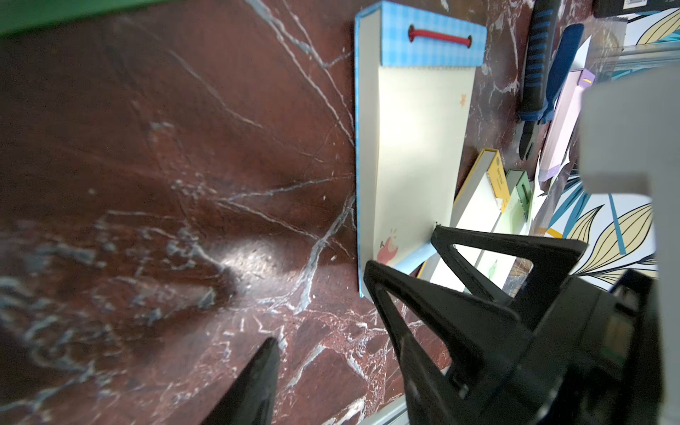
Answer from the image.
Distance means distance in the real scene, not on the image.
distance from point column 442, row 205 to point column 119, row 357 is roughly 19 cm
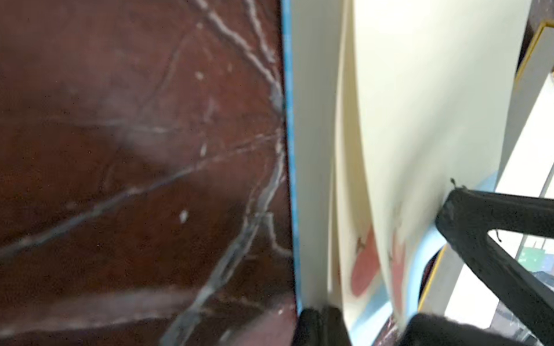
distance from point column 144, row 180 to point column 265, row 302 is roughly 5 cm
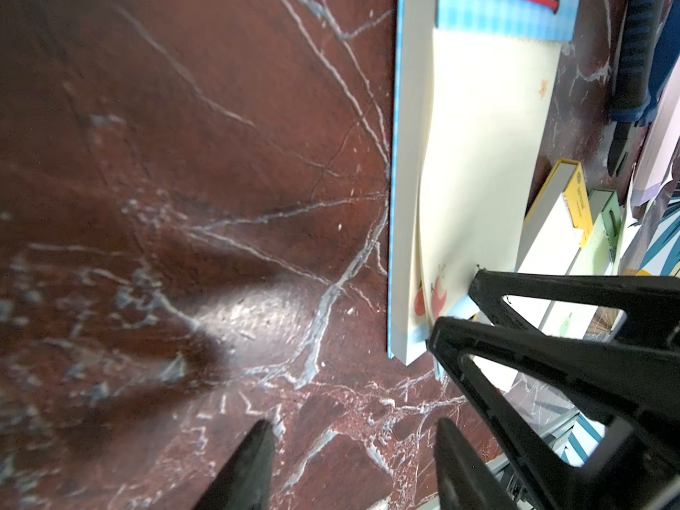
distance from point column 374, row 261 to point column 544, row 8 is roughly 11 cm
